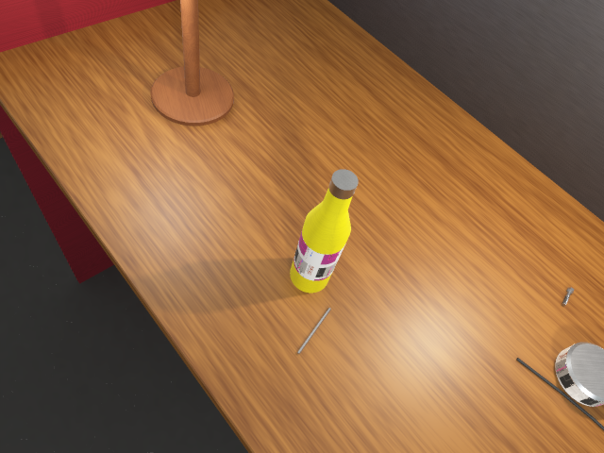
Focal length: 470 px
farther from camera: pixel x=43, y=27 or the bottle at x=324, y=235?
pixel x=43, y=27
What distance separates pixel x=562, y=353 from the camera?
69.2 centimetres
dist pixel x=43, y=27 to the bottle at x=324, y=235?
71.1 centimetres
